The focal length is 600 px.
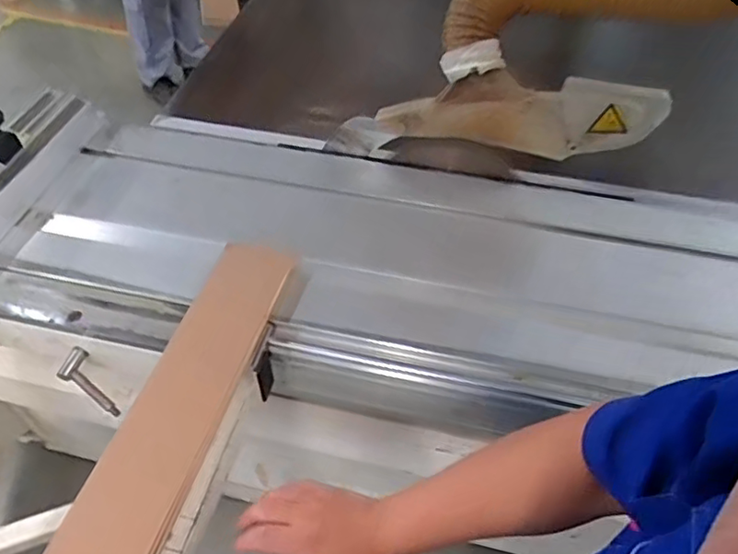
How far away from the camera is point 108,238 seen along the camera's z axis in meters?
0.927

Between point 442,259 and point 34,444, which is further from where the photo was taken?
point 34,444

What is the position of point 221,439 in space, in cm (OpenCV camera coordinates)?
(-18.6, 20.4, 75.7)

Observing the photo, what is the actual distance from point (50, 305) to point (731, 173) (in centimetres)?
120.7

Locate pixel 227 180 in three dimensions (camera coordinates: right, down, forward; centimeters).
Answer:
(-24.7, -16.8, 105.1)

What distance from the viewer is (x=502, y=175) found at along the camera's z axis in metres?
1.022

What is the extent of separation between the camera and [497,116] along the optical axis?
926mm

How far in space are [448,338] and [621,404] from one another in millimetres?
356

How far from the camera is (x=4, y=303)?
0.863 m

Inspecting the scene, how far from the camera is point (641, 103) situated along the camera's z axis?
87.0 cm

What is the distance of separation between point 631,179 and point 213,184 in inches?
28.90

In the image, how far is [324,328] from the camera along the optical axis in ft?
2.723

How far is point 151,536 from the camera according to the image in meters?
0.684

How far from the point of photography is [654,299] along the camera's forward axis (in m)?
0.865

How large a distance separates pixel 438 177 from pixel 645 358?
0.437 m

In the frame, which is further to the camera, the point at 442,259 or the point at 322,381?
the point at 442,259

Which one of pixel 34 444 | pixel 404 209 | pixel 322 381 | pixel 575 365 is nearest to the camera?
pixel 575 365

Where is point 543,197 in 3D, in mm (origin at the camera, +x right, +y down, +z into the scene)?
(292, -133, 1010)

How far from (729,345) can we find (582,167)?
1.130ft

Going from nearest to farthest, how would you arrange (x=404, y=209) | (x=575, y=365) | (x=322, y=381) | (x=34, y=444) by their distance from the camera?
(x=575, y=365) → (x=322, y=381) → (x=404, y=209) → (x=34, y=444)

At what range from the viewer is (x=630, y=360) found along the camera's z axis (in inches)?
31.56

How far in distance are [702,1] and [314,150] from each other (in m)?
0.630

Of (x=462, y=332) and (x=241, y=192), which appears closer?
(x=462, y=332)
